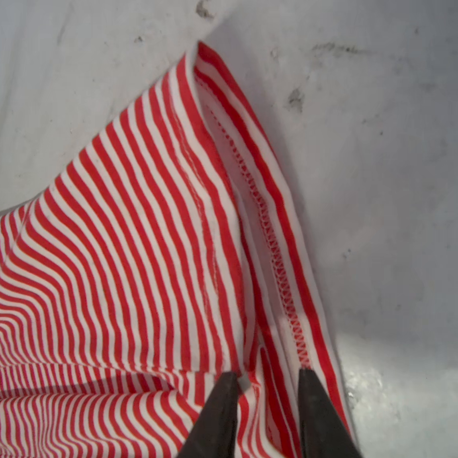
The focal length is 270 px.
Question: The striped cloth at pixel x=71, y=322, left or right of the fingertips, and how much, in metres?
Answer: Maybe 0.114 meters left.

Question: Tell me the along-axis distance from the gripper's tips to the striped cloth at pixel x=71, y=322. Give it in metres.
Answer: 0.061 meters along the approach axis.

